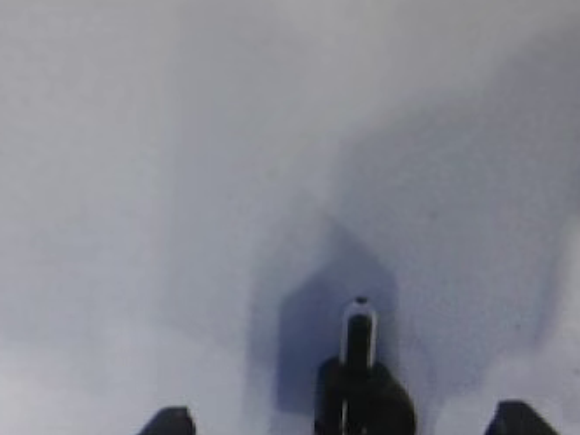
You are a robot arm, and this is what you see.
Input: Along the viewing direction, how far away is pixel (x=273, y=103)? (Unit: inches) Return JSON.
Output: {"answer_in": 4.9}
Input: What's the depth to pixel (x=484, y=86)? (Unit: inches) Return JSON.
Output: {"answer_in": 4.8}
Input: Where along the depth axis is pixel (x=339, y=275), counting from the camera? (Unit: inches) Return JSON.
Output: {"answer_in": 5.2}
